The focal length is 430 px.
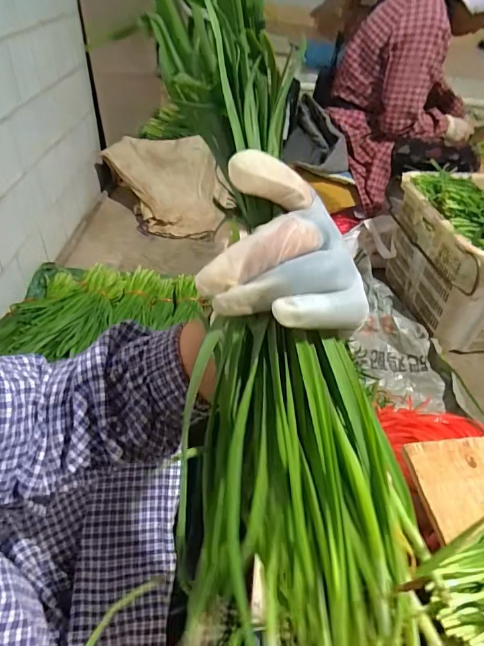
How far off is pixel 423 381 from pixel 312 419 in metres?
0.98

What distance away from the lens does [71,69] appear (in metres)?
1.36

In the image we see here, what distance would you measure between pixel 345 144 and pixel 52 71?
0.90m

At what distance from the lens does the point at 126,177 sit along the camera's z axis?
154.3cm

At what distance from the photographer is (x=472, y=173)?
127.2 cm

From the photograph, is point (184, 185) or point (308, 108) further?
point (184, 185)

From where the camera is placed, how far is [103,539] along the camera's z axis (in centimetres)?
43.2

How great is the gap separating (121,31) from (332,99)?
130.7cm

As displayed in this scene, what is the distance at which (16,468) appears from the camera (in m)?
0.32

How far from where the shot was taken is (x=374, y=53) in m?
1.24

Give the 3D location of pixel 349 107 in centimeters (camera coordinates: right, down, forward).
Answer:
(35.2, -70.3, 135.0)

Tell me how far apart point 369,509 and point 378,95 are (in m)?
1.39

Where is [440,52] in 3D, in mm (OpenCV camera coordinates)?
(574, -780, 1175)

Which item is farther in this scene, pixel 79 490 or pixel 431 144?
pixel 431 144

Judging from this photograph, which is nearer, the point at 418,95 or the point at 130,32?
the point at 418,95

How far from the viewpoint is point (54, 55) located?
1231 mm

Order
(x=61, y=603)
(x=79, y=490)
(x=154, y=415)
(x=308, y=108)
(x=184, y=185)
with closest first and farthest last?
(x=154, y=415), (x=61, y=603), (x=79, y=490), (x=308, y=108), (x=184, y=185)

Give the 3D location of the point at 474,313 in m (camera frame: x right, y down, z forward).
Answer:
(0.595, -0.027, 1.074)

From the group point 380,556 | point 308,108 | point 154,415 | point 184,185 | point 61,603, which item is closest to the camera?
point 380,556

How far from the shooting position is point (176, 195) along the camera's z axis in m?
1.61

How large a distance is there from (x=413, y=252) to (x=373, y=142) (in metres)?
0.42

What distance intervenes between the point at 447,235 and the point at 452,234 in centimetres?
1.8

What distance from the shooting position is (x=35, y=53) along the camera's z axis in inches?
44.37
